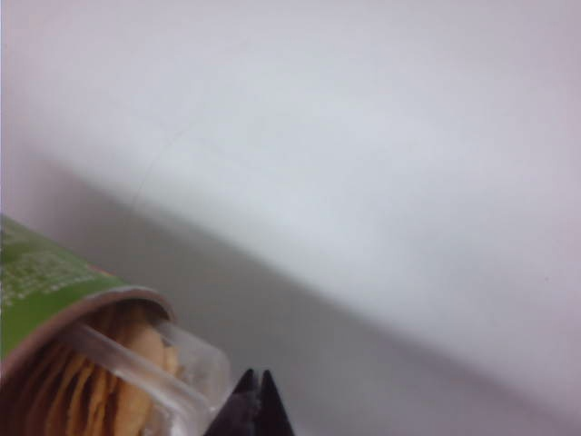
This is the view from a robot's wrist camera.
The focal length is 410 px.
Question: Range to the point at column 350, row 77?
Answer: About 8 inches.

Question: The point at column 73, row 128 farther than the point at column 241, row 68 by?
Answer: About 2 inches.

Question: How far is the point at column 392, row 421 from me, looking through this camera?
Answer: About 7 inches.

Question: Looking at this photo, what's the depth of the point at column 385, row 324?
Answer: About 8 inches.

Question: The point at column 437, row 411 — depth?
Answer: About 7 inches.

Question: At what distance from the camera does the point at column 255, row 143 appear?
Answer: About 9 inches.

